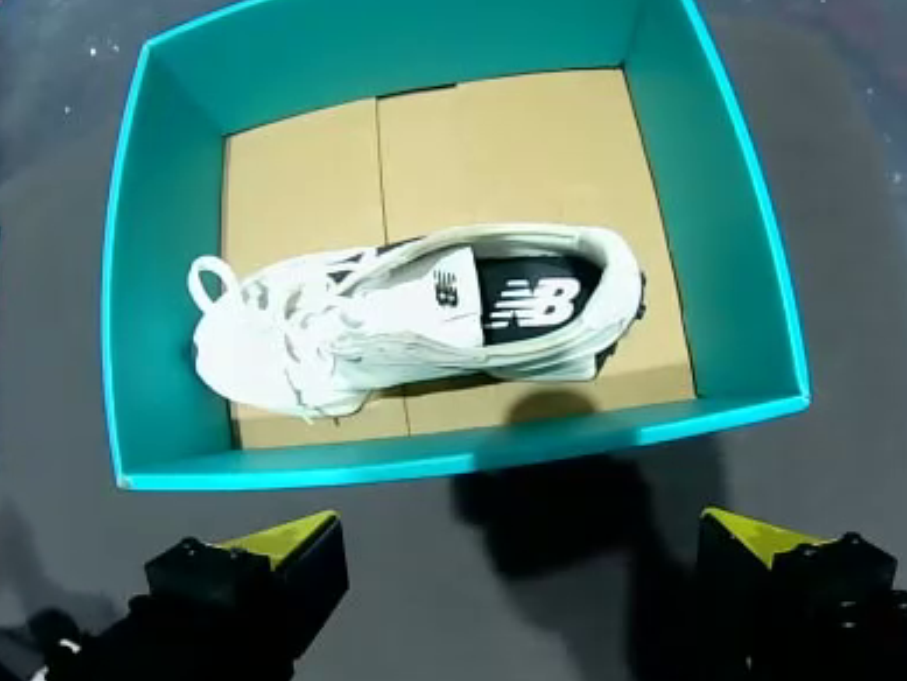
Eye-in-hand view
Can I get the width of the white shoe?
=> 0.075 meters
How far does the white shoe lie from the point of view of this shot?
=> 0.250 meters
